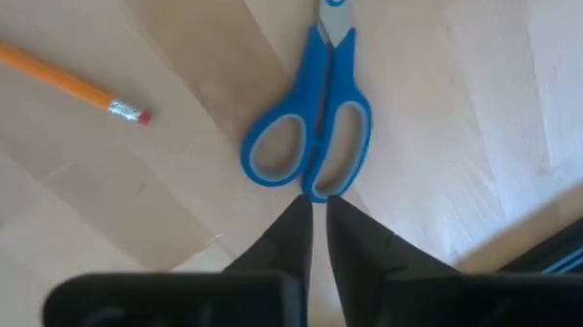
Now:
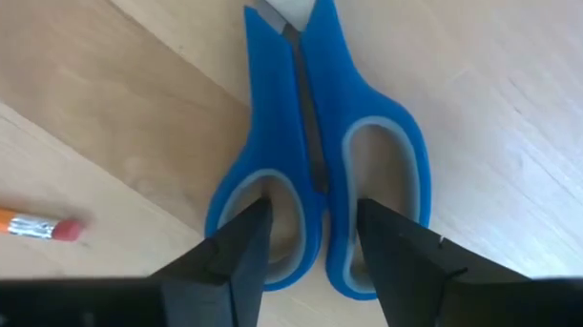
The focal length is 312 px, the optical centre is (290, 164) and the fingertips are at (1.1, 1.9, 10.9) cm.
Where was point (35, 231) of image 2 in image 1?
[124, 112]
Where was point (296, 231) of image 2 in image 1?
[291, 153]
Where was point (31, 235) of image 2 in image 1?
[120, 114]
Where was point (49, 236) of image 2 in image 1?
[133, 119]
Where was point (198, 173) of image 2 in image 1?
[245, 103]
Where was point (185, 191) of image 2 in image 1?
[233, 112]
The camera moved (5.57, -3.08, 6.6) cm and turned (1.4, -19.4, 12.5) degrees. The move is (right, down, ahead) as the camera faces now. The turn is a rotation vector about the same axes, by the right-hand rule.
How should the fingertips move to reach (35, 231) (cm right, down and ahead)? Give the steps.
Match in image 1: (124, 112)
Lens distortion: small
Without the rotation = (124, 112) rotated by (-1.4, 19.4, -12.5) degrees = (237, 147)
Parallax in x = 237 − 35 = 202 px
Pixels from centre = 237 − 290 = -53 px
Depth = (focal length × move right − pixels from centre × move ahead) / parallax = (312 × 5.57 − (-53) × 6.6) / 202 = (1737.84 − (-349.8)) / 202 = 2087.64 / 202 = 10.3 cm
Right of the camera = (x − centre x) × depth / focal length = (35 − 290) × 10.3 / 312 = -8.4 cm
Down from the camera = (y − centre y) × depth / focal length = (231 − 164) × 10.3 / 312 = 2.2 cm
Offset = (right, down, depth) − fingertips = (-8.4, 2.2, 10.3) − (1.1, 1.9, 10.9) = (-9.5, 0.3, -0.6) cm
Between the fingers? no
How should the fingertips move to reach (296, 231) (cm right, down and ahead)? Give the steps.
Match in image 1: (291, 153)
Lens distortion: small
Without the rotation = (291, 153) rotated by (-1.4, 19.4, -12.5) degrees = (398, 148)
Parallax in x = 398 − 296 = 102 px
Pixels from centre = 398 − 290 = 108 px
Depth = (focal length × move right − pixels from centre × move ahead) / parallax = (312 × 5.57 − 108 × 6.6) / 102 = (1737.84 − 712.8) / 102 = 1025.04 / 102 = 10.0 cm
Right of the camera = (x − centre x) × depth / focal length = (296 − 290) × 10.0 / 312 = 0.2 cm
Down from the camera = (y − centre y) × depth / focal length = (231 − 164) × 10.0 / 312 = 2.1 cm
Offset = (right, down, depth) − fingertips = (0.2, 2.1, 10.0) − (1.1, 1.9, 10.9) = (-0.9, 0.2, -0.9) cm
Between the fingers? yes
